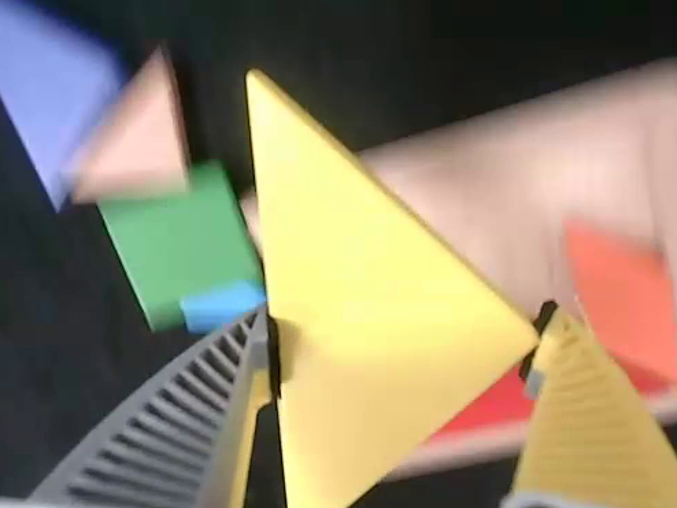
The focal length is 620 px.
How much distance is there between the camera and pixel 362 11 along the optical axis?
14.6 centimetres

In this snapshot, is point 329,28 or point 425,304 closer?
point 425,304

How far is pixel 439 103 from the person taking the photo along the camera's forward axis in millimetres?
158

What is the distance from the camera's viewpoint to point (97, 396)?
0.22 meters

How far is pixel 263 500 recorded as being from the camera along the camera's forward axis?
0.25 meters

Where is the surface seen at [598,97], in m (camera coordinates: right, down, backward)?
(0.065, -0.039, -0.156)

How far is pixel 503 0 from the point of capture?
0.14 metres

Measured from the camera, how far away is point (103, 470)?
0.08m

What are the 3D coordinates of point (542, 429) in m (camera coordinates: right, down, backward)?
(0.029, 0.025, -0.092)

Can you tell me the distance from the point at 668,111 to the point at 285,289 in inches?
4.31

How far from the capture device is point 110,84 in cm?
15.8

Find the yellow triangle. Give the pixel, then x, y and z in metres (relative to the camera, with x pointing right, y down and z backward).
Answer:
(370, 345), at (0.006, 0.017, -0.119)

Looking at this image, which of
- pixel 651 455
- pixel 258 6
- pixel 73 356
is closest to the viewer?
pixel 651 455

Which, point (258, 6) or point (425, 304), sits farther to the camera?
point (258, 6)

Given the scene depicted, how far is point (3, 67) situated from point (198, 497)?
0.13m

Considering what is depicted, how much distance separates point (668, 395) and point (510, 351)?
0.13 m

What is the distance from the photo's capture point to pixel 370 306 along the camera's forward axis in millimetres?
116

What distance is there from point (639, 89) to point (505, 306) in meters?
0.08
